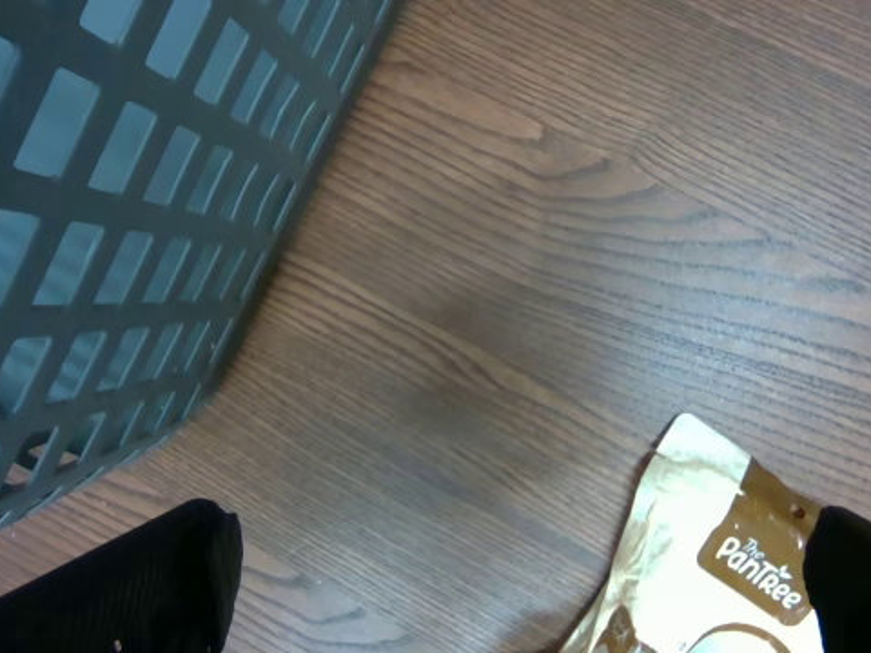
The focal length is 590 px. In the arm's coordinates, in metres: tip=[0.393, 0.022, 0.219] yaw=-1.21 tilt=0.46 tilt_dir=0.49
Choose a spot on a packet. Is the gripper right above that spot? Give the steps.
Packet: pixel (704, 595)
Going straight down, the gripper lands at: (538, 391)
Error right in the image ≈ 0.085 m
Error up in the image ≈ -0.100 m
Image right, in the arm's axes = (cos(yaw), sin(yaw)) = (cos(-1.21), sin(-1.21)) = (0.353, -0.936)
Image up, in the arm's axes = (-sin(yaw), cos(yaw)) = (0.936, 0.353)
Move = error right * image right + error up * image up = 0.085 * (0.353, -0.936) + (-0.100) * (0.936, 0.353) = (-0.064, -0.115) m
Target = tip + move = (0.393, 0.022) + (-0.064, -0.115) = (0.329, -0.093) m
Length of the move = sqrt((-0.064)^2 + (-0.115)^2) = 0.132 m
Lined up (within 0.02 m)? 0.132 >= 0.02, so no
